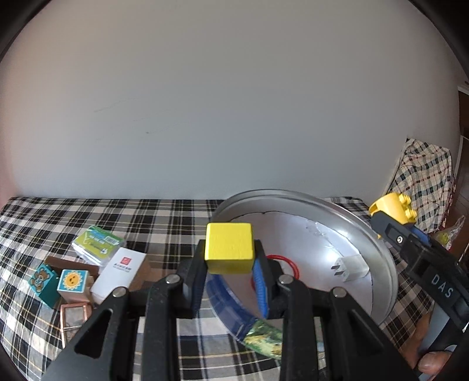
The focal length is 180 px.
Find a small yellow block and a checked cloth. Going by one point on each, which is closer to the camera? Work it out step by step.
Small yellow block: pixel (228, 241), depth ≈ 10.3 cm
Checked cloth: pixel (205, 340), depth ≈ 13.4 cm
Comparison: 10.3 < 13.4
Closer to the camera: small yellow block
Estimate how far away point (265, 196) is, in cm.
30.3
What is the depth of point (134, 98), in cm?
25.7
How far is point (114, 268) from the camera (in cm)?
16.2
